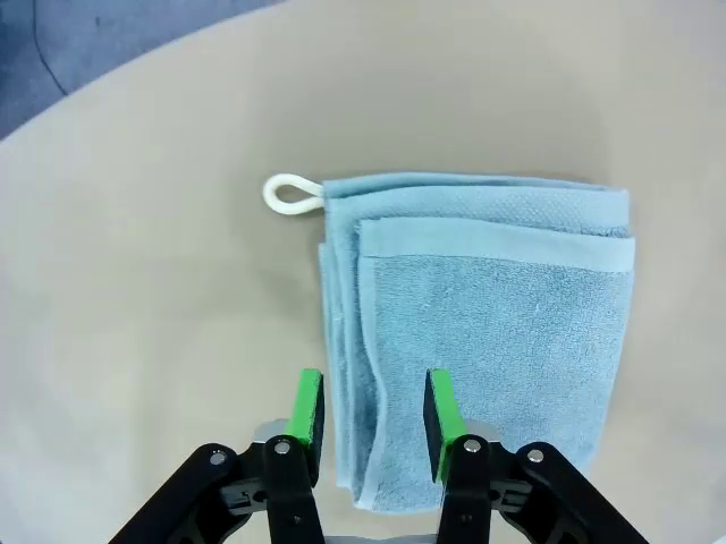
How far away does point <76, 509> sit from the point where this was shot?
A) 81 mm
B) 268 mm
C) 44 mm
D) 147 mm

B) 268 mm

Less than 90 mm from the camera: is that where point <263, 95> is?
A) Yes
B) No

B) No

I want to know how far point <192, 442> is from point <495, 169>.
A) 86 mm
B) 50 mm
C) 147 mm
D) 253 mm

D) 253 mm

From point <487, 45>, how far is point <422, 173>?
A) 33 mm
B) 53 mm
C) 83 mm

C) 83 mm

